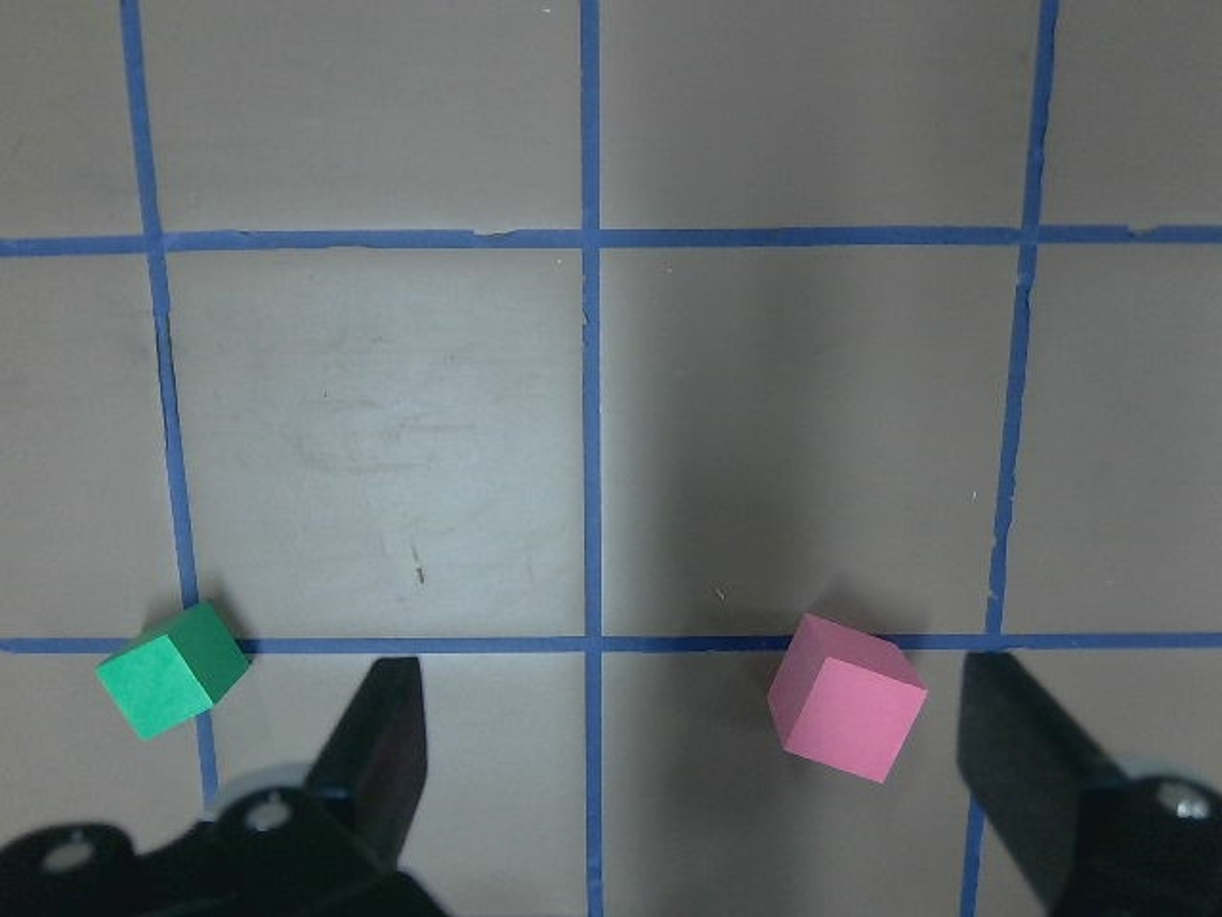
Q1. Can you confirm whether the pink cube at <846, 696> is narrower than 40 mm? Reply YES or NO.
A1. NO

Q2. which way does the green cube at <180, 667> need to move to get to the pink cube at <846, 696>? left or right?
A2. right

